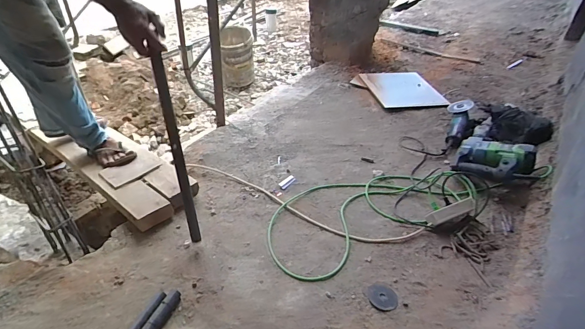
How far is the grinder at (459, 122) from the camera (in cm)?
153.7
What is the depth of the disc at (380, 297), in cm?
91.9
